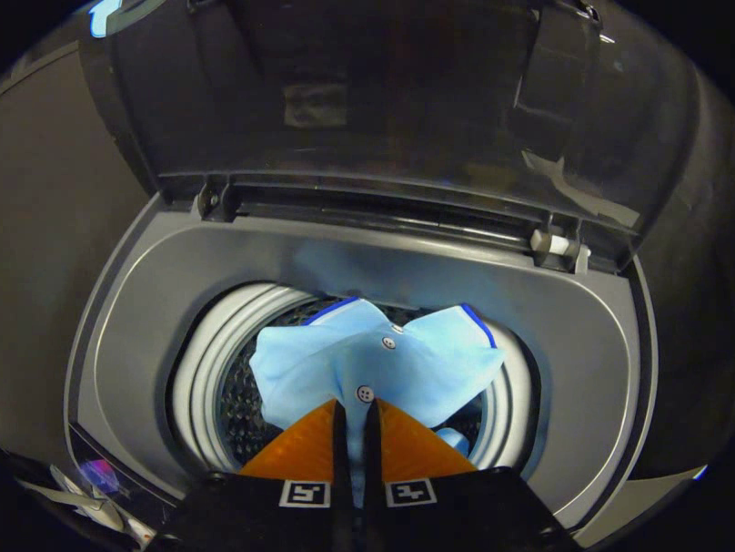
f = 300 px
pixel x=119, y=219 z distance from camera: 17.7 cm
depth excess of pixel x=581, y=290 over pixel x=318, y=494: 8.5 cm
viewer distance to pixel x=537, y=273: 15.5 cm
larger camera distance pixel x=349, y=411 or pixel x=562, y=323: pixel x=562, y=323
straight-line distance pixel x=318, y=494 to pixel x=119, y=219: 25.5 cm
